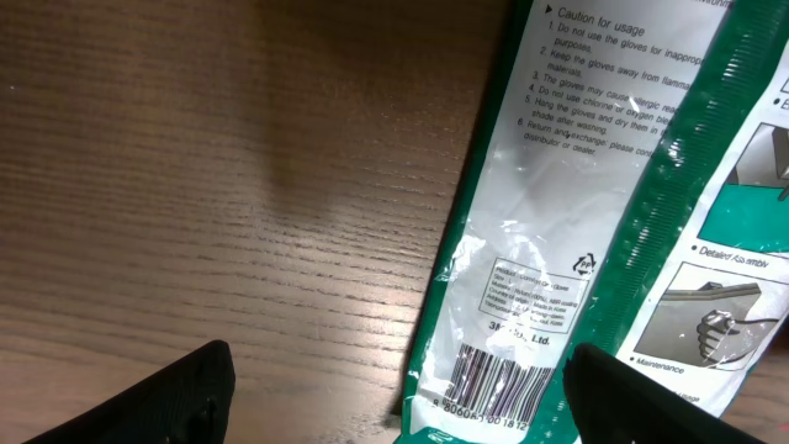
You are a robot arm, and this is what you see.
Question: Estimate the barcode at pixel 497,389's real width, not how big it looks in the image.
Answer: 3.4 centimetres

